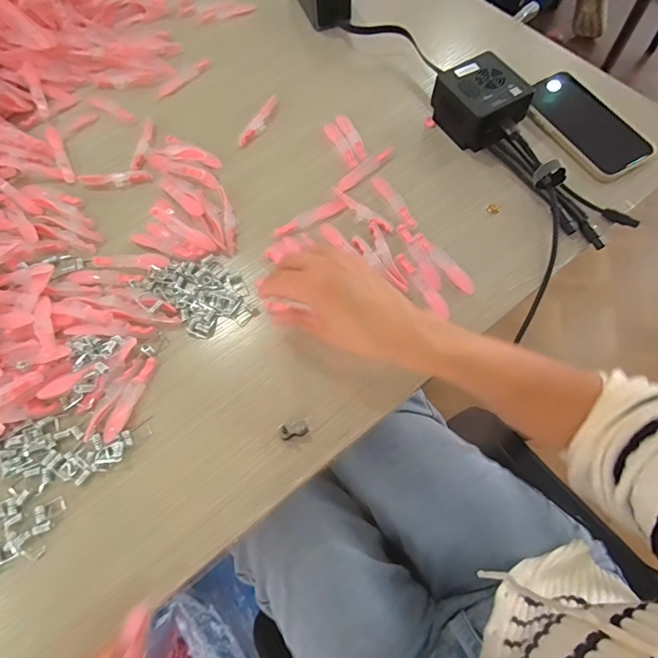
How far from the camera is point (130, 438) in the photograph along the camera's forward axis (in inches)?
14.07

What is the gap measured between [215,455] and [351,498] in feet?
0.53

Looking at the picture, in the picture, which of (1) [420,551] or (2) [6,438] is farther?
(1) [420,551]

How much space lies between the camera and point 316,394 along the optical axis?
0.37 m

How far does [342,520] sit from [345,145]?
15.44 inches

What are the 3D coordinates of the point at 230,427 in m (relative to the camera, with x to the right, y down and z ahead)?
(-0.085, 0.085, 0.360)

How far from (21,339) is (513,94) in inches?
20.92

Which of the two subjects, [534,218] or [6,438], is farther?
[534,218]

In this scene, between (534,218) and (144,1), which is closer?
(534,218)

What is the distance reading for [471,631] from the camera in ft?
1.26

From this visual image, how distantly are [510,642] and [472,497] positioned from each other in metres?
0.12

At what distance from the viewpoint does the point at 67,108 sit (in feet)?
1.69

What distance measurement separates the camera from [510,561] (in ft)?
1.40

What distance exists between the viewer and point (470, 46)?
616mm

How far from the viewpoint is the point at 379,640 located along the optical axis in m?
0.40

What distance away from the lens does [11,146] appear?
467mm

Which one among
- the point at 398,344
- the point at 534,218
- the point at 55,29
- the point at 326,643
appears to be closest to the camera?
the point at 398,344

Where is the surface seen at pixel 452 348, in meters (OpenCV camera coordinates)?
(0.088, 0.014, 0.301)

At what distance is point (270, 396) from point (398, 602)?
259 millimetres

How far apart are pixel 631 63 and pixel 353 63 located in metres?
1.59

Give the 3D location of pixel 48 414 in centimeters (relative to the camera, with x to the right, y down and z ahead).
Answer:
(-24.2, 7.4, 36.3)

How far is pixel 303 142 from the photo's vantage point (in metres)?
0.47

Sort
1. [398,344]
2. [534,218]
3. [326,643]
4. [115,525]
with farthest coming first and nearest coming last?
[534,218], [326,643], [115,525], [398,344]
